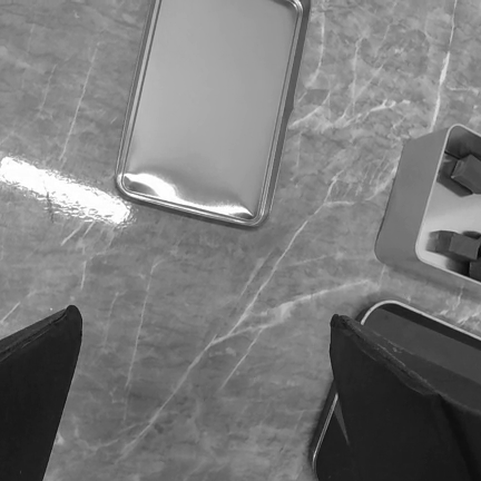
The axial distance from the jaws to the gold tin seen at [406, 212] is 181 mm.
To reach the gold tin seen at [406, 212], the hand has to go right.
